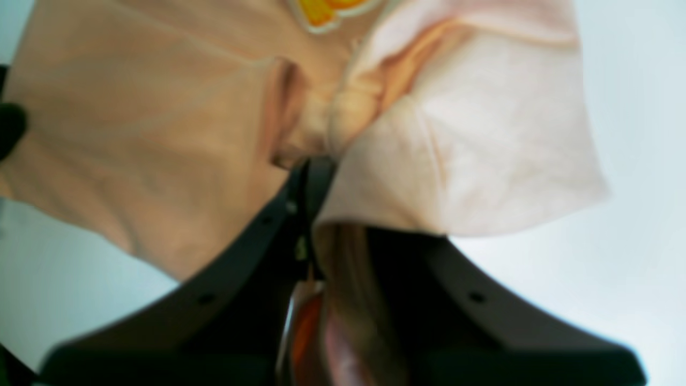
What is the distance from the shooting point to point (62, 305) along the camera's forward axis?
22.2 centimetres

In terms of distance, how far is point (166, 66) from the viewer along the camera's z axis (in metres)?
0.183

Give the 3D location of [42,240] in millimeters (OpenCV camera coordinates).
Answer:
(-231, 36, 221)

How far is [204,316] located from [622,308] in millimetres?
226

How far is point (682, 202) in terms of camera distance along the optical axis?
0.161 meters

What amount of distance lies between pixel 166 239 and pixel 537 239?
225 millimetres

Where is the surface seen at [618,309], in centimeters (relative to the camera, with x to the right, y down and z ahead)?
(16.1, 6.8, 17.0)

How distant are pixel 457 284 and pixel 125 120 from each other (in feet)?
0.697

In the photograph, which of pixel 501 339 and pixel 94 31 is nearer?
pixel 501 339

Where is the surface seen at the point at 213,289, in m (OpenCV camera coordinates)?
(-0.027, 0.020, 0.061)

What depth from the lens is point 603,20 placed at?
0.161 m

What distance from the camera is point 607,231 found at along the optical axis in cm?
16.7

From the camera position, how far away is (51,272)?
222 mm

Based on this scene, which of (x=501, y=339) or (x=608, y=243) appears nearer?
(x=501, y=339)

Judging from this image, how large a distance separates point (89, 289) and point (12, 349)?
95 millimetres

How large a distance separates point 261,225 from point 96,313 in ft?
0.736

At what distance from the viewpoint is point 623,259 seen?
0.167 meters

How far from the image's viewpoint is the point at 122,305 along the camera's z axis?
215 millimetres

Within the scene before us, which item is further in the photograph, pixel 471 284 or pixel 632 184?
pixel 632 184

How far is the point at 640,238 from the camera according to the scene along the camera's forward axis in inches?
6.50

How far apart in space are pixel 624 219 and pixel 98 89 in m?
0.328
